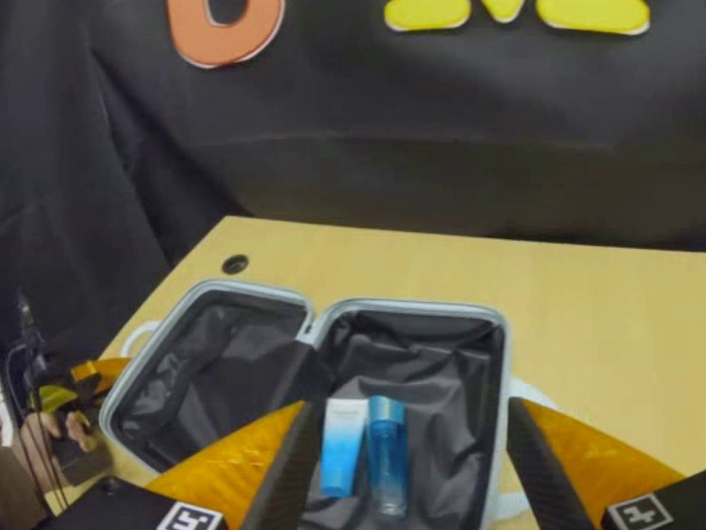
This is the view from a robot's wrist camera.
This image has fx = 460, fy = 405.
Query: Range to the blue bottle near (387,454)? I need it in inches. Round it. Format: JSON
Result: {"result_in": 16}
Query: I want to know how far the pale blue suitcase near (409,312) is from the wooden table near (631,342). I need it in inches. Round it. Format: JSON
Result: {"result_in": 11}
Query: Report the depth value at the pale blue suitcase near (409,312). I need it in inches. Round it. Format: JSON
Result: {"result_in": 20}
Query: Which one is more distant from the lens: point (639,301) or point (204,188)? Format: JSON
Result: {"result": "point (204,188)"}
Query: The wooden table near (631,342) is how far from the camera? I need it in inches. Round it. Format: JSON
Result: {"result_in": 18}
Query: Point (96,64) and point (182,522): which of them is farther from the lens? Format: JSON
Result: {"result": "point (96,64)"}
Query: Range to point (484,116)? I need it in inches. Round it. Format: JSON
Result: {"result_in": 22}
